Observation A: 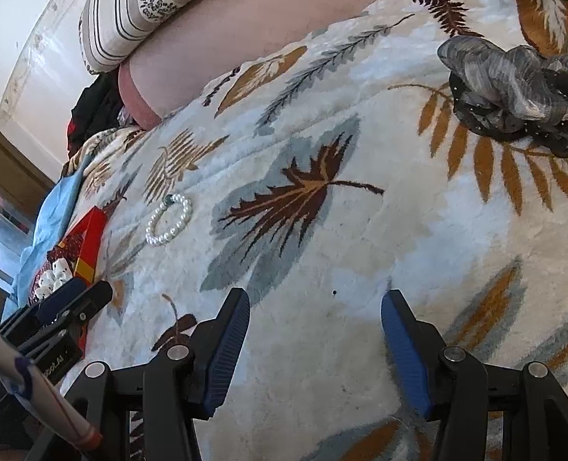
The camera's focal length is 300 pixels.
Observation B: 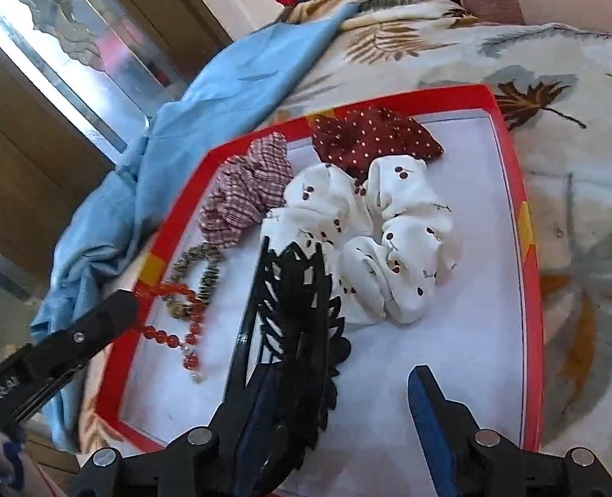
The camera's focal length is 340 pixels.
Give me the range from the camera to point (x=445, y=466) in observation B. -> 6.4 cm
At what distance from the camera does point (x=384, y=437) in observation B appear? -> 12.0 cm
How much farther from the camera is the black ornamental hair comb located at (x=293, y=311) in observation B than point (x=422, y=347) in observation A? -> 5.6 cm
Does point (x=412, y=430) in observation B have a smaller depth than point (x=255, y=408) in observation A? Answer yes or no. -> yes
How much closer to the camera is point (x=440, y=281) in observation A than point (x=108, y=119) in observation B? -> 71.4 cm
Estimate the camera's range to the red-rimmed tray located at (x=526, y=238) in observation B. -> 11.8 cm
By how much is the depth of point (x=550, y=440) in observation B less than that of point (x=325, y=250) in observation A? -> 8.5 cm
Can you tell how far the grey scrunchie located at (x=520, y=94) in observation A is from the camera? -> 8.8 cm
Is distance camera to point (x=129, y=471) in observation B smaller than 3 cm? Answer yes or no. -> no
